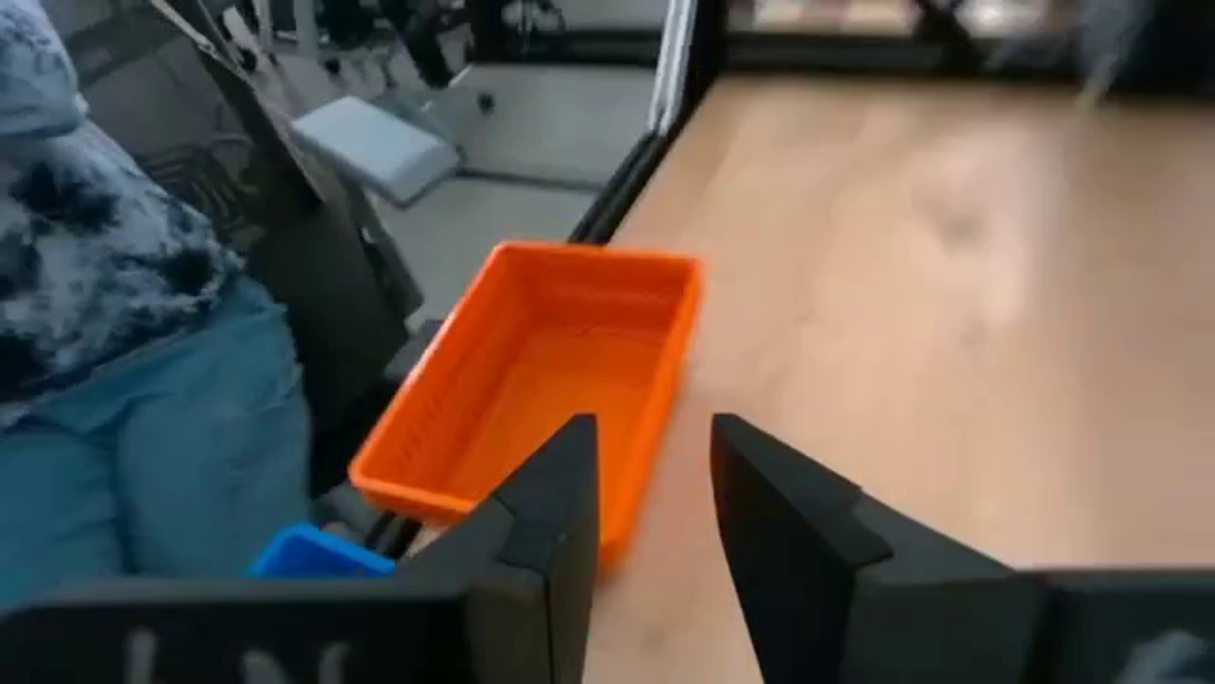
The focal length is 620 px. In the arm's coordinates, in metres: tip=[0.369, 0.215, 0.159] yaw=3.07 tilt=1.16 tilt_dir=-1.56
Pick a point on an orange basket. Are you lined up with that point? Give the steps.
Orange basket: at (534, 401)
Going straight down, the gripper lands: below the image
Gap right in the image ≈ -0.078 m
Gap up in the image ≈ 0.148 m
Image right, in the arm's axes = (cos(yaw), sin(yaw)) = (cos(3.07), sin(3.07)) = (-0.997, 0.072)
Image up, in the arm's axes = (-sin(yaw), cos(yaw)) = (-0.072, -0.997)
Move = gap right * image right + gap up * image up = -0.078 * (-0.997, 0.072) + 0.148 * (-0.072, -0.997) = (0.067, -0.153) m
Target = tip + move = (0.369, 0.215) + (0.067, -0.153) = (0.436, 0.062) m
Distance to move = sqrt(0.067^2 + (-0.153)^2) = 0.167 m
Lined up (within 0.02 m)? 0.167 >= 0.02, so no
